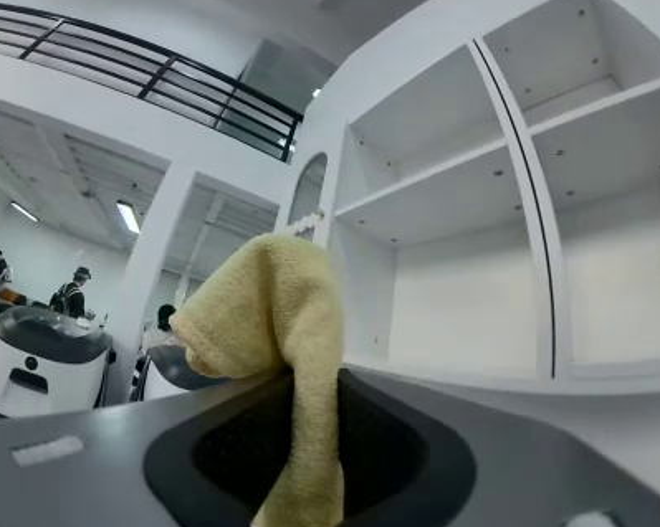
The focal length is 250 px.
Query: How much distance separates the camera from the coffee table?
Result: coffee table not found
Query: Of the point at x=273, y=109 and the yellow cloth, which one is farther from the camera?
Result: the point at x=273, y=109
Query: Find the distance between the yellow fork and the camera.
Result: no yellow fork in this image
